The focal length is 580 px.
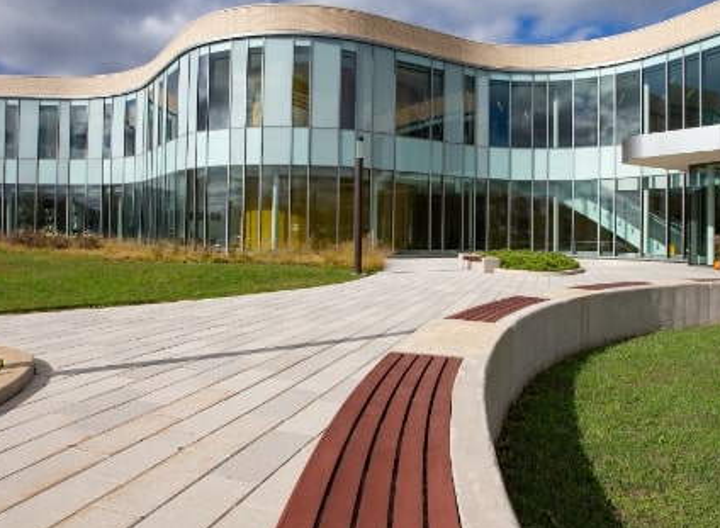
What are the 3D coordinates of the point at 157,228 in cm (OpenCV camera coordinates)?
(-976, -176, 2830)

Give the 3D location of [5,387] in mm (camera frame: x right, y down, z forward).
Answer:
(-2883, 1002, 4907)

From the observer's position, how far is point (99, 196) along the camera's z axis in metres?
34.3

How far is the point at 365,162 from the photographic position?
23924 millimetres

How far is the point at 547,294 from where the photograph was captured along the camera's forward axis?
9.19 metres

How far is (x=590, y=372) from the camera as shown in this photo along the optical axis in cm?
728

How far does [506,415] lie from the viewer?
559cm

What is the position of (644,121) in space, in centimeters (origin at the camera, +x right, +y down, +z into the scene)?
(1253, -628, 2478)

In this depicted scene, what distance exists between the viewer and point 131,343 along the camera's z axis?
720 cm

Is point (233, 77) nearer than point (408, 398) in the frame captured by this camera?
No

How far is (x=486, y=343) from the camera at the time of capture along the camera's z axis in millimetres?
5603

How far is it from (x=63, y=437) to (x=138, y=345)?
3.06 meters

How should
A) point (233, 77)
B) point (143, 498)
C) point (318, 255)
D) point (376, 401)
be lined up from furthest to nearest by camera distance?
point (233, 77) > point (318, 255) > point (376, 401) > point (143, 498)

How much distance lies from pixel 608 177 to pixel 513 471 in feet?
80.0

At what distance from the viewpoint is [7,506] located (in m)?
3.14

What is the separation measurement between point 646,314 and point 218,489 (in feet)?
28.8

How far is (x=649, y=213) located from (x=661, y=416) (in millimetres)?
21574

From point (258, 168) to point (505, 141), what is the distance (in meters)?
12.0

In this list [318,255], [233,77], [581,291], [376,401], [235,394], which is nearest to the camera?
[376,401]

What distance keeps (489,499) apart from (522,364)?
4.17 metres

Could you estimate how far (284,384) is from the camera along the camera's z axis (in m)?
5.35

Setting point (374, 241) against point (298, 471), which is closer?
point (298, 471)

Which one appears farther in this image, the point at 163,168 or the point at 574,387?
the point at 163,168
